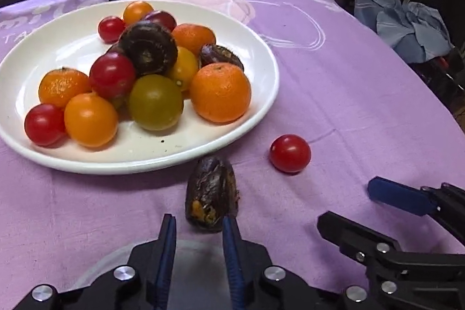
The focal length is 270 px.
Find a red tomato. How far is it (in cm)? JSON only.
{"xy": [290, 154], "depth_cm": 17.9}
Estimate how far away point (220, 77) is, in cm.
18.1
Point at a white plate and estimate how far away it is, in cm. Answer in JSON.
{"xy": [70, 41], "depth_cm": 25.4}
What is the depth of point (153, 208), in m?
0.165
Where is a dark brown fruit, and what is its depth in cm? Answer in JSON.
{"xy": [213, 193], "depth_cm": 14.1}
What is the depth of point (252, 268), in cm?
8.3
